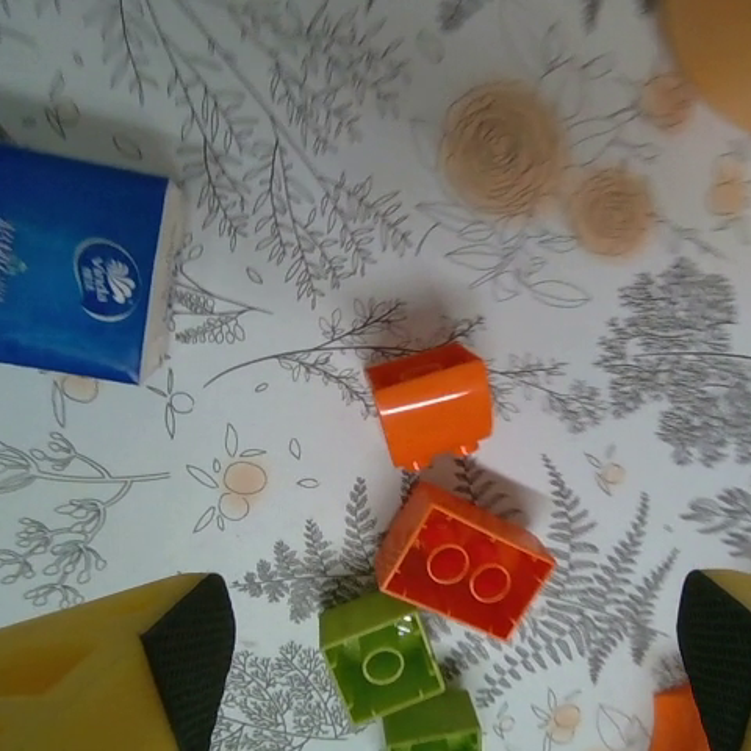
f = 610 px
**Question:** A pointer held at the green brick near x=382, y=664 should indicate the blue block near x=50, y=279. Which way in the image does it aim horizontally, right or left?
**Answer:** left

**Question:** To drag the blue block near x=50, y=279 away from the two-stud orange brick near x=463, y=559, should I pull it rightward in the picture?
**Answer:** no

